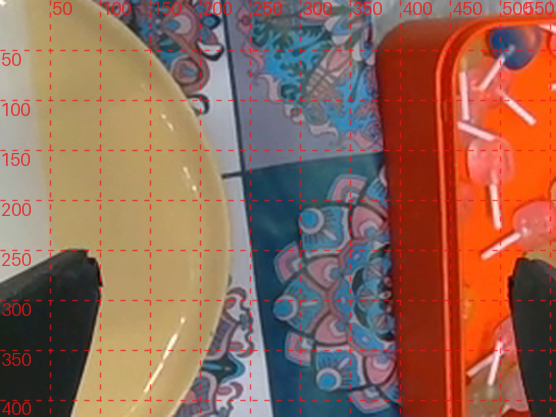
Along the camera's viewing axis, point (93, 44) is 26.4 cm out.
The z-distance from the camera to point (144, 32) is 27.7 cm.
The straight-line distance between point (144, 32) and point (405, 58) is 9.7 cm.
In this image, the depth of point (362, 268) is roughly 31.7 cm.
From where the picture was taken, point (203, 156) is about 28.2 cm away.
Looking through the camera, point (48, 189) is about 27.0 cm away.
